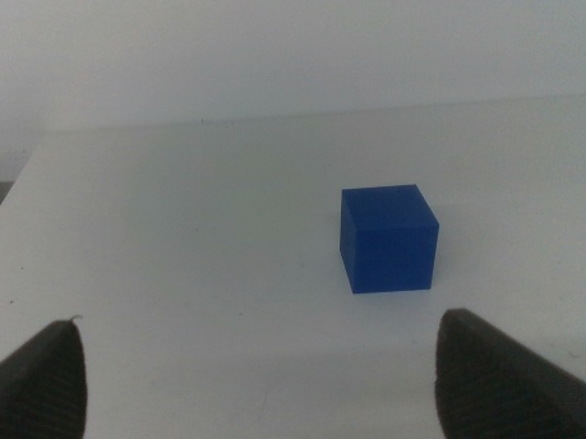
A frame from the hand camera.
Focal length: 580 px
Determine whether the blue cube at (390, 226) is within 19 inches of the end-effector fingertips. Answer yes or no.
yes
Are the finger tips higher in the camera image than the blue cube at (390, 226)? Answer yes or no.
no
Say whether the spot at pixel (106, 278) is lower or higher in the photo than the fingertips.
higher
